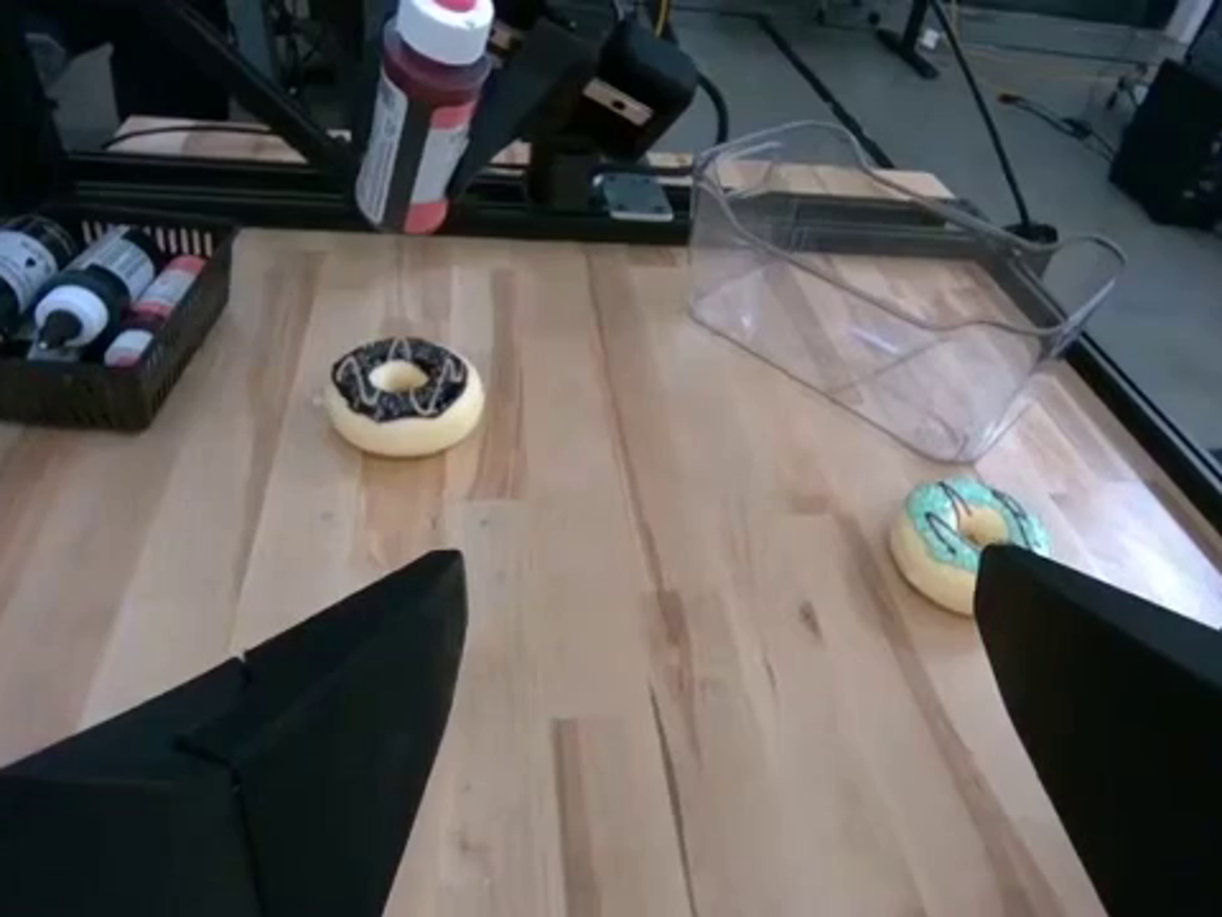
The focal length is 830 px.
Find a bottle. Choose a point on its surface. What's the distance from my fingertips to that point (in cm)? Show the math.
Where the fingertips would meet: at (749, 599), depth ≈ 10.9 cm
Bottle: at (423, 47), depth ≈ 25.5 cm
Ahead = object depth − fingertip depth = 25.5 − 10.9 = 14.6 cm
Right of the fingertips ≈ -8.6 cm
Down from the fingertips ≈ -14.5 cm
Distance = √(ahead² + right² + down²) = √(14.6² + (-8.6)² + (-14.5)²) = 22.3 cm
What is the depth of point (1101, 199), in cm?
324.2
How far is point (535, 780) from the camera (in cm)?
32.4
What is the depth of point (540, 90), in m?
0.32
